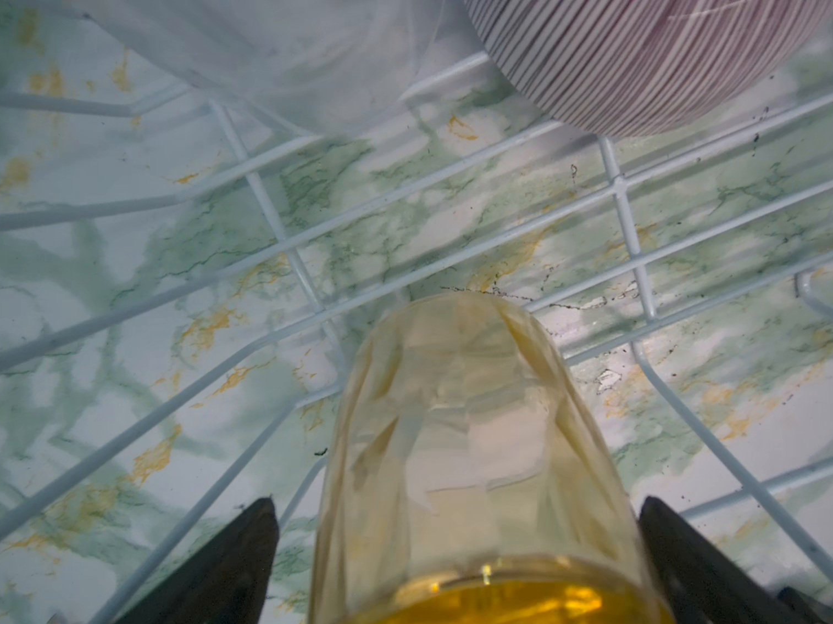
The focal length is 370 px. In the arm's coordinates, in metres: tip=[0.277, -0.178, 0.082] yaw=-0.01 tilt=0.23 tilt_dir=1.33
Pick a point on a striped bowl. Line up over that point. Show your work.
Striped bowl: pixel (627, 67)
Spot straight below the gripper: (441, 384)
Error right in the picture ≈ 0.043 m
Error up in the picture ≈ 0.102 m
Picture right, in the arm's axes = (cos(yaw), sin(yaw)) = (cos(-0.01), sin(-0.01)) = (1.000, -0.010)
Picture up, in the arm's axes = (-sin(yaw), cos(yaw)) = (0.010, 1.000)
Move = error right × picture right + error up × picture up = 0.043 × (1.000, -0.010) + 0.102 × (0.010, 1.000) = (0.044, 0.102) m
Goal = tip + move = (0.277, -0.178) + (0.044, 0.102) = (0.321, -0.076) m
Length of the move = √(0.044² + 0.102²) = 0.111 m
Already lined up (within 0.02 m)? 0.111 ≥ 0.02, so no
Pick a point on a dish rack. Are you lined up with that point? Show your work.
Dish rack: pixel (19, 353)
Spot straight below the gripper: (441, 384)
Error right in the picture ≈ -0.170 m
Error up in the picture ≈ 0.017 m
Picture right, in the arm's axes = (cos(yaw), sin(yaw)) = (cos(-0.01), sin(-0.01)) = (1.000, -0.010)
Picture up, in the arm's axes = (-sin(yaw), cos(yaw)) = (0.010, 1.000)
Move = error right × picture right + error up × picture up = -0.170 × (1.000, -0.010) + 0.017 × (0.010, 1.000) = (-0.170, 0.019) m
Goal = tip + move = (0.277, -0.178) + (-0.170, 0.019) = (0.107, -0.159) m
Length of the move = √((-0.170)² + 0.019²) = 0.171 m
Lined up (within 0.02 m)? 0.171 ≥ 0.02, so no
